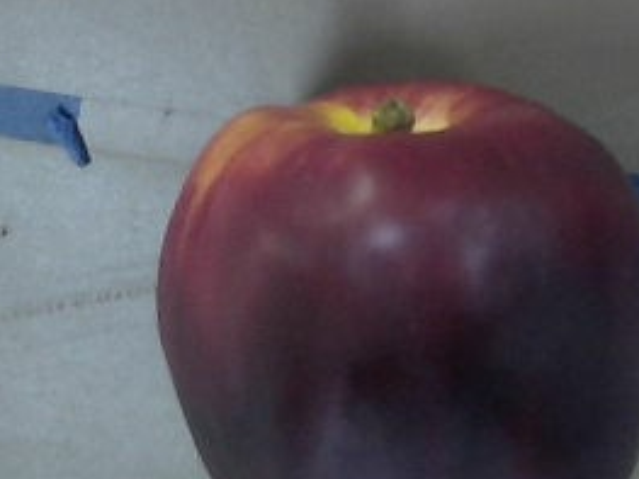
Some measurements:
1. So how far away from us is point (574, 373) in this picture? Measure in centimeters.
Close to 15.6 centimeters.
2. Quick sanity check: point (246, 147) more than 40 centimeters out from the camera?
No
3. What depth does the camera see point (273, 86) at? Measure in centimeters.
Around 20.3 centimeters.
